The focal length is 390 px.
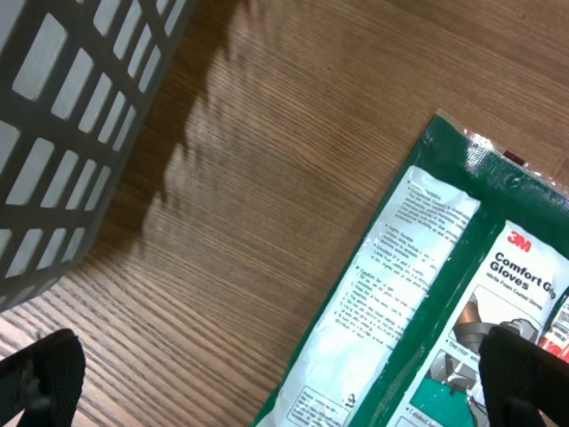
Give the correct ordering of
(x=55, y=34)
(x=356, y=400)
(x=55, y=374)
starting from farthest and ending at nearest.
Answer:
(x=356, y=400) > (x=55, y=34) > (x=55, y=374)

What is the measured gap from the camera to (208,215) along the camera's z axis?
0.263 m

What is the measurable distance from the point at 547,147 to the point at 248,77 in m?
0.216

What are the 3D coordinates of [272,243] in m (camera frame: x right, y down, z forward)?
(-0.009, 0.020, 0.262)

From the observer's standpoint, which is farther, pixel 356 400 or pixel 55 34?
pixel 356 400

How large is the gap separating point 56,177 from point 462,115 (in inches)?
9.96

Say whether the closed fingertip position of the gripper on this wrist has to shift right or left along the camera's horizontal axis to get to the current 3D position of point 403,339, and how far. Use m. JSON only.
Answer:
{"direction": "right", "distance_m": 0.075}

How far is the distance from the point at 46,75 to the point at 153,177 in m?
0.139

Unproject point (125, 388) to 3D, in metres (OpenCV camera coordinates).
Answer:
(-0.106, 0.117, 0.255)

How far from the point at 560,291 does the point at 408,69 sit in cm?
18.0

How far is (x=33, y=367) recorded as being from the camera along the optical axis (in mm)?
75

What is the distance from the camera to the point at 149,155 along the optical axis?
26.6 cm

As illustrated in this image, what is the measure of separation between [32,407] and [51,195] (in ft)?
0.344

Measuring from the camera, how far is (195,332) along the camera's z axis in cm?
25.7

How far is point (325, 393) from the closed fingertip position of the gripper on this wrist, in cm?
16.1

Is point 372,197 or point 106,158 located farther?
point 372,197

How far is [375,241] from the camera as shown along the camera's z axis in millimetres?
251

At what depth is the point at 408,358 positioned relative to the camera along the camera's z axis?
238 millimetres

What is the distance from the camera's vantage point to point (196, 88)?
0.887 ft

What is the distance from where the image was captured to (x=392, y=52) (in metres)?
0.274

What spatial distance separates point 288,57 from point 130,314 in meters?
0.209

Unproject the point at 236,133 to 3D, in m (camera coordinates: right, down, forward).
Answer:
(-0.033, -0.056, 0.268)

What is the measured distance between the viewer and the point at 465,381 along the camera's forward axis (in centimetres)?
23.5

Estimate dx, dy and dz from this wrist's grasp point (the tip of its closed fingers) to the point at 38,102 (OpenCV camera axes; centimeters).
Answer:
(-8.3, -7.2, 3.5)

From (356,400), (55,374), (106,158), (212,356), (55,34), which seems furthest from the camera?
(212,356)

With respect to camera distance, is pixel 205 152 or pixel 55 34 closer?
pixel 55 34

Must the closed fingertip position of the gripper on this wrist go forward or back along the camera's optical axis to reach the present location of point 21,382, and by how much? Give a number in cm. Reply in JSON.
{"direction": "back", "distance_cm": 2.3}
